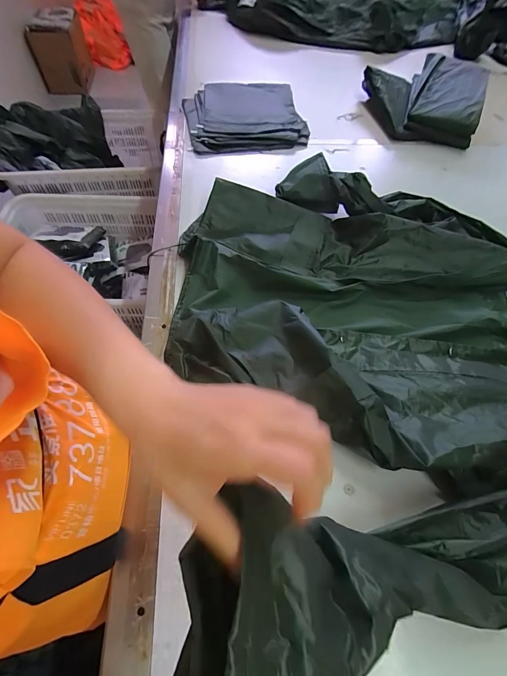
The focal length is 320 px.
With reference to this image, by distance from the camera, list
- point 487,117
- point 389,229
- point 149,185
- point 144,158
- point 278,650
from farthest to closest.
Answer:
point 144,158 > point 149,185 > point 487,117 > point 389,229 > point 278,650

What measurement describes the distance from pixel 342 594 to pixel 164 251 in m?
0.578

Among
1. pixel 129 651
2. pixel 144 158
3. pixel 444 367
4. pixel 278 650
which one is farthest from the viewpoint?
pixel 144 158

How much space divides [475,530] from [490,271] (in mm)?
431

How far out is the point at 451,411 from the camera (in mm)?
438

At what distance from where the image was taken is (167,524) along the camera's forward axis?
0.373 meters

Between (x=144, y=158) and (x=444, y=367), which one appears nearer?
(x=444, y=367)

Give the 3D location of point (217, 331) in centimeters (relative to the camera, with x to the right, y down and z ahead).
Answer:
(-5.4, -1.0, 48.3)

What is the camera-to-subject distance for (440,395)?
1.470 feet

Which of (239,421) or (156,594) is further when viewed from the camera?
(156,594)

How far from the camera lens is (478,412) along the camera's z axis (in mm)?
433

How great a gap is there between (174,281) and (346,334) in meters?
0.320

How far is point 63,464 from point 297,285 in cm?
42.3

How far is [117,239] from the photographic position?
1443mm

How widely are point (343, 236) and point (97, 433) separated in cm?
54.4

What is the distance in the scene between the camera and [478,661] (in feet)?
1.082

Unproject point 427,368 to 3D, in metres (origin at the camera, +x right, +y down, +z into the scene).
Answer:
(0.269, 0.047, 0.489)

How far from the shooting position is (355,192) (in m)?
0.628

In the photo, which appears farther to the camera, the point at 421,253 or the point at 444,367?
the point at 421,253

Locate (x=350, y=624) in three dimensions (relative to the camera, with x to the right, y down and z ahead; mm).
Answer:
(60, 177, 196)

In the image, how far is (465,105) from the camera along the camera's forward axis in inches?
33.83

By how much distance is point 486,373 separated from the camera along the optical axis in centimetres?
49.0

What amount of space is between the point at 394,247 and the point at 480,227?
194 millimetres
